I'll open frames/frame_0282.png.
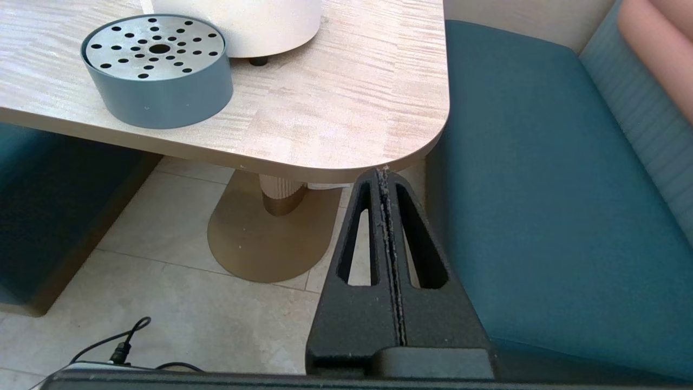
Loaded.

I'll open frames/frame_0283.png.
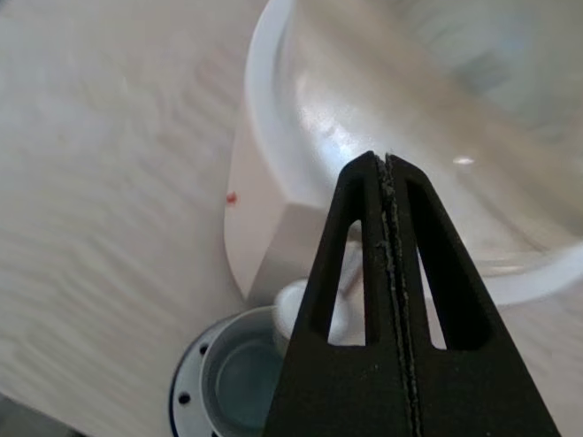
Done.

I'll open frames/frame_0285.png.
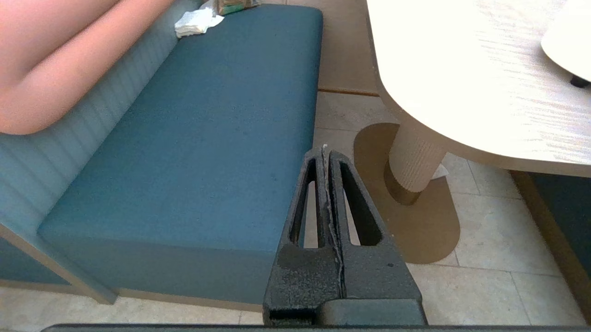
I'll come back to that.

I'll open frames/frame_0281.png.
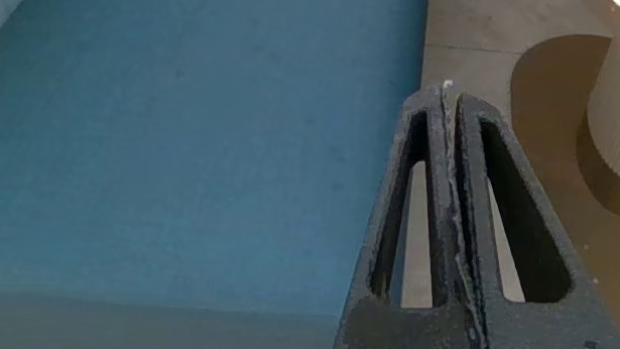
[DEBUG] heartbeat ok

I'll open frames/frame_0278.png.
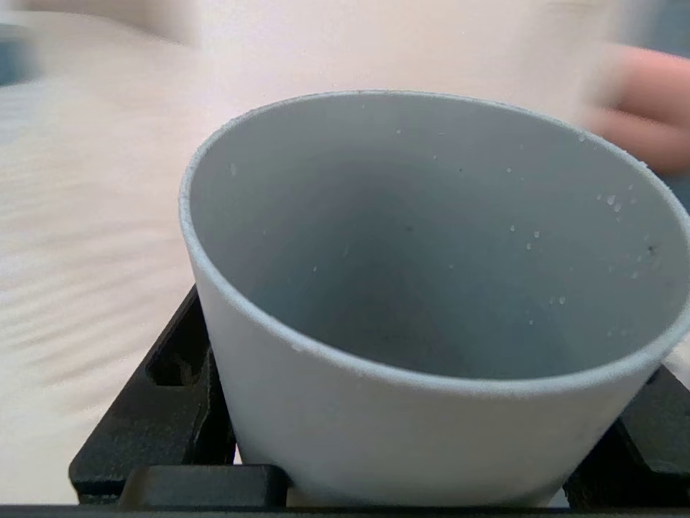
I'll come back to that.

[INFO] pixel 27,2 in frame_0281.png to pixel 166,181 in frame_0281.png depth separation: 19.5cm
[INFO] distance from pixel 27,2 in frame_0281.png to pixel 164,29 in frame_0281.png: 19.1cm
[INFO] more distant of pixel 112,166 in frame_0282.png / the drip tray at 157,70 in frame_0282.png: pixel 112,166 in frame_0282.png
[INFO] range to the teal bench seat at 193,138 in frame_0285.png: 76.1cm
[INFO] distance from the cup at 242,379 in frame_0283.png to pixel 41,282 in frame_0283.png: 18.1cm
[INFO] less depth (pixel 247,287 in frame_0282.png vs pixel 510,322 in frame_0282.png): pixel 510,322 in frame_0282.png
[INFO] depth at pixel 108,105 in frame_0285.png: 76.6cm
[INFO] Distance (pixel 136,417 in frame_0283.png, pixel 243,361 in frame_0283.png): 10.4cm
